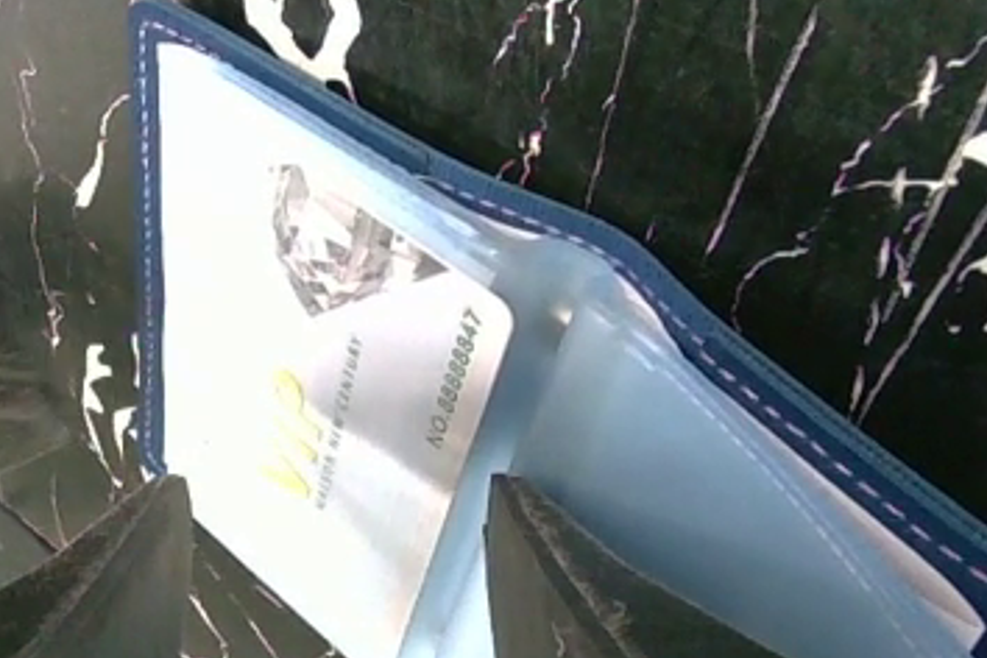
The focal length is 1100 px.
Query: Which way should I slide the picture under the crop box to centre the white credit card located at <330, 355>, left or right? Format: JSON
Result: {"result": "right"}
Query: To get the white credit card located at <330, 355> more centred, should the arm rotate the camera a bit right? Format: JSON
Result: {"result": "no"}
